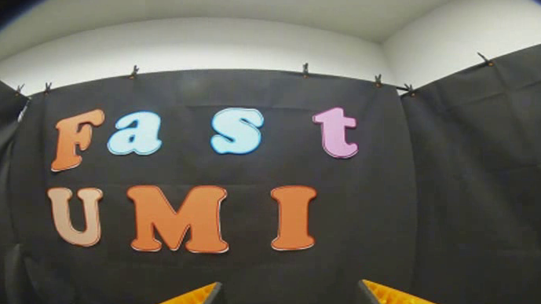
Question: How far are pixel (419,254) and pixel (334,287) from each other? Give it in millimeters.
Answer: 445mm

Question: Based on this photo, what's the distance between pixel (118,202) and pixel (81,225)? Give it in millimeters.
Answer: 229mm

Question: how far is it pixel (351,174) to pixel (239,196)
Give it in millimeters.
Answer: 464mm

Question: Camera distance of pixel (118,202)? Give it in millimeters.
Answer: 858mm

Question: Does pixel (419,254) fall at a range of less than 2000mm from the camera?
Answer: Yes

